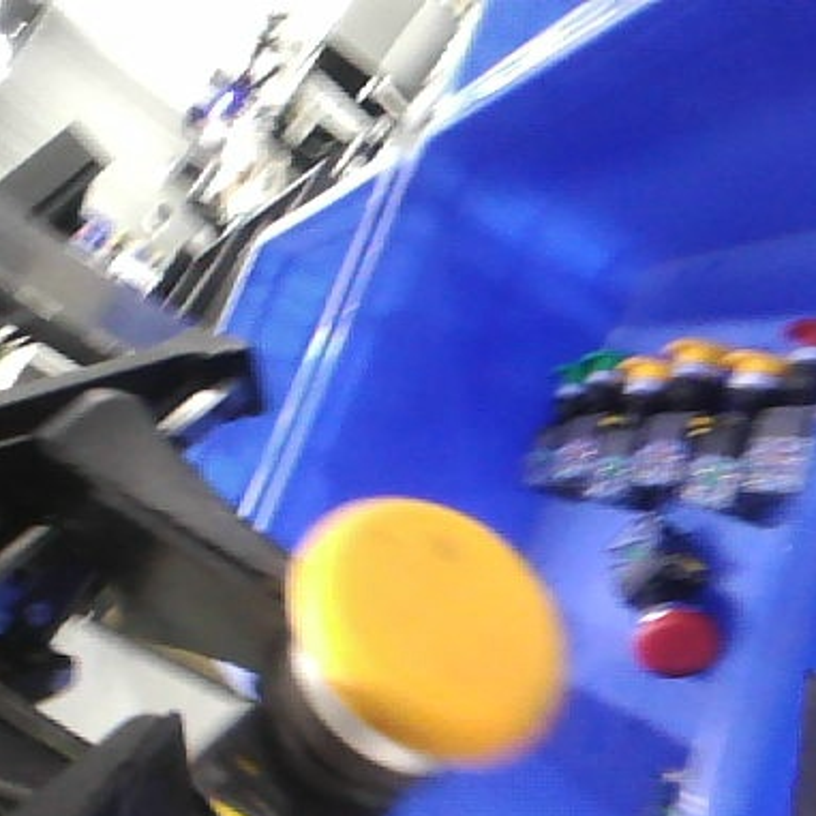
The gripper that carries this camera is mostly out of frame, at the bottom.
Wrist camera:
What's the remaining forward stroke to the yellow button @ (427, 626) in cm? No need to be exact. 2 cm along the approach axis.
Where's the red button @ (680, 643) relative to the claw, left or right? I'm going with right.
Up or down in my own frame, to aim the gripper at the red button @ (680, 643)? Move down.
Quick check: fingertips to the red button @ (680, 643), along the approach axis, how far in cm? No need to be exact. Approximately 29 cm.
